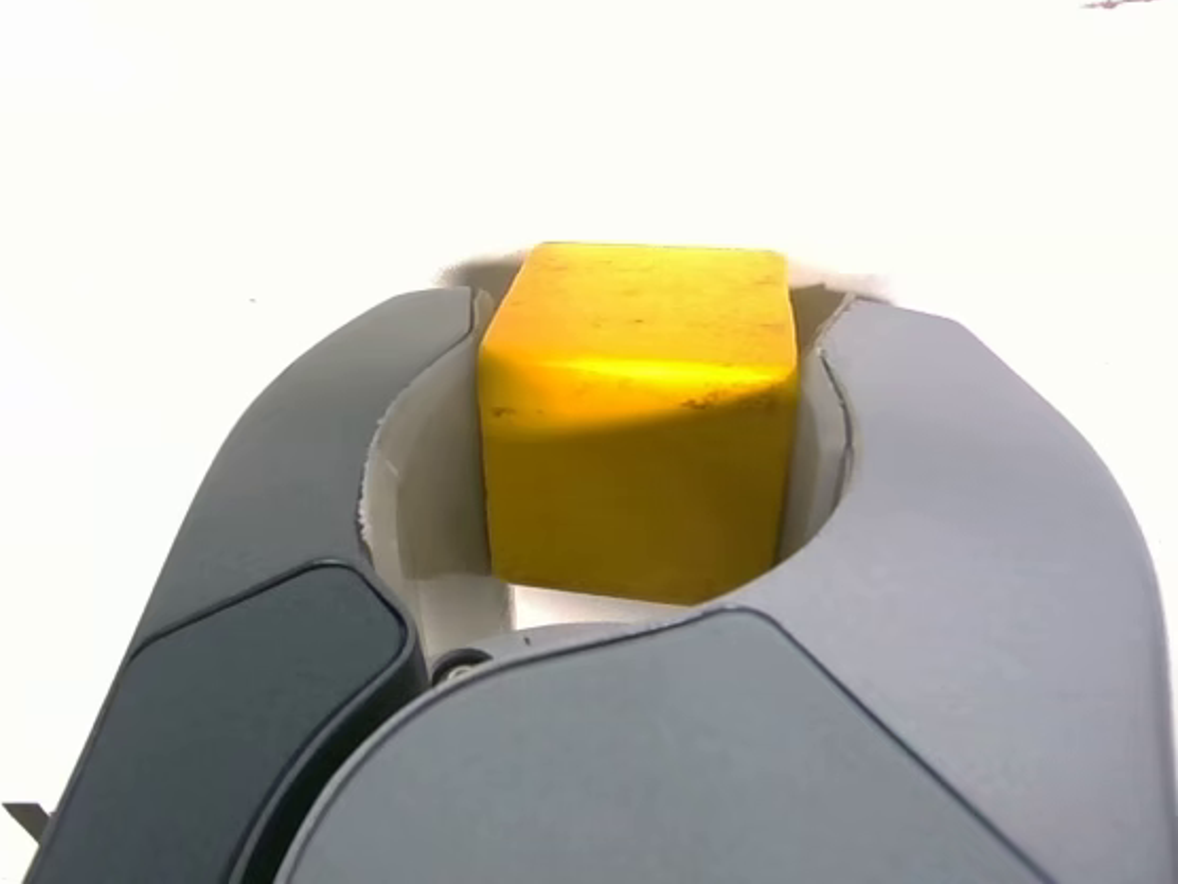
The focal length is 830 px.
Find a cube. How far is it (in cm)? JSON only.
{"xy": [638, 418], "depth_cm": 10.1}
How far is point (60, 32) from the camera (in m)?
0.141
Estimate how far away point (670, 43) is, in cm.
11.8
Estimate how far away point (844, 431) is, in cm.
7.9
